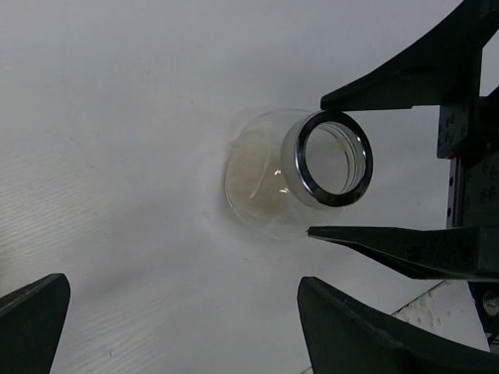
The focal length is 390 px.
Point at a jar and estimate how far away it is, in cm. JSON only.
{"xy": [299, 163], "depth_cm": 25.0}
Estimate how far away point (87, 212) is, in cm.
30.2
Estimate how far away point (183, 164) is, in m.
0.33
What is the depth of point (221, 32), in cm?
35.4
